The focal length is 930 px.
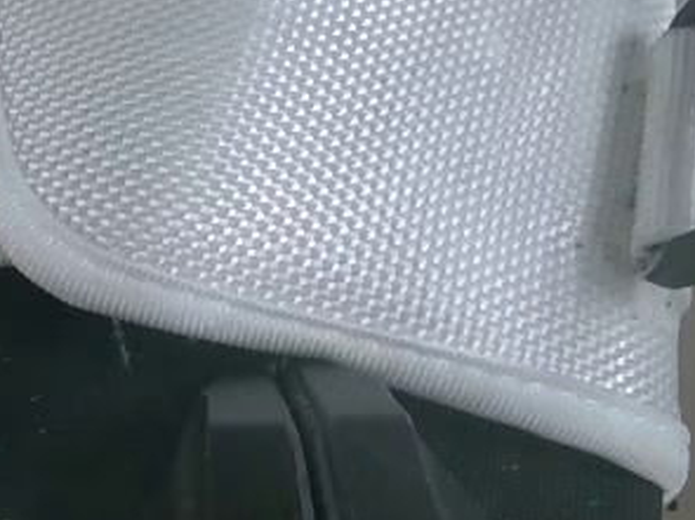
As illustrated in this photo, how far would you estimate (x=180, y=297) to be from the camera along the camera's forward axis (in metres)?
0.093

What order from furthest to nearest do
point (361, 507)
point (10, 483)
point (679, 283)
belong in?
point (679, 283)
point (10, 483)
point (361, 507)

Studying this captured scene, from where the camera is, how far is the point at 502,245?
4.38 inches

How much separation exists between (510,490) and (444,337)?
0.061 ft

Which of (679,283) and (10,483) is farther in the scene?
(679,283)

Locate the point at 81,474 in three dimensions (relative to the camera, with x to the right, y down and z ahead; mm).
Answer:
(-27, 22, 89)

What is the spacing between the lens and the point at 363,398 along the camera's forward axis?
77mm

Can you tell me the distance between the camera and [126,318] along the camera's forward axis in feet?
0.301

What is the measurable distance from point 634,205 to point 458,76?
27 millimetres

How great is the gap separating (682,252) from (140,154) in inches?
2.42

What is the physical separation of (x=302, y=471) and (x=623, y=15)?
9.4 cm

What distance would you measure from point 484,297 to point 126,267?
4.0 centimetres

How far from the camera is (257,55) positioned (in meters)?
0.110

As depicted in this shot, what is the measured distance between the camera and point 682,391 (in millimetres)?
125

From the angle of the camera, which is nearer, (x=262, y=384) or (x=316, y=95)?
(x=262, y=384)

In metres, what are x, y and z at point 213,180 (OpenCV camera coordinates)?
(-0.015, -0.009, 0.100)

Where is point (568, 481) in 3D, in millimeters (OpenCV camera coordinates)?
(25, 25, 107)

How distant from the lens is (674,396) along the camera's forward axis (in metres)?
0.116

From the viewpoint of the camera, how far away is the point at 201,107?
0.104 m

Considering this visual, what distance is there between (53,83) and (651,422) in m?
0.078

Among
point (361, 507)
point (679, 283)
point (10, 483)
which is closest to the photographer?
point (361, 507)

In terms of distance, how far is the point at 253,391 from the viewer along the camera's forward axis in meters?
0.078

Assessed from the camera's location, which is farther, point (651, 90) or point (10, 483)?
point (651, 90)
